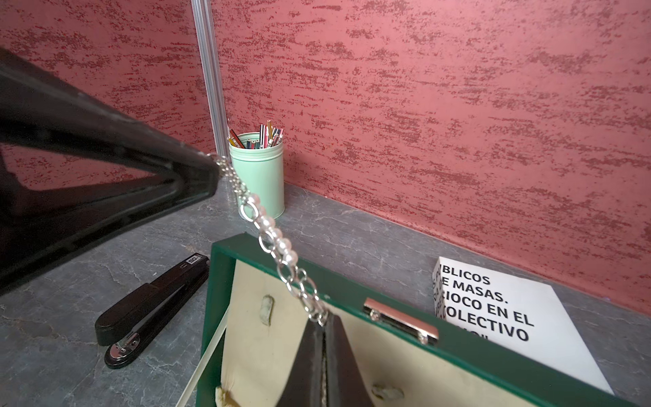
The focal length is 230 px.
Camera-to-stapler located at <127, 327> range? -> It's roughly 259 millimetres from the lens.
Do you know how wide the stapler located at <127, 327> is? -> Probably around 61 millimetres.
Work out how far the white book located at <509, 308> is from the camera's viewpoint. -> Around 309 millimetres.
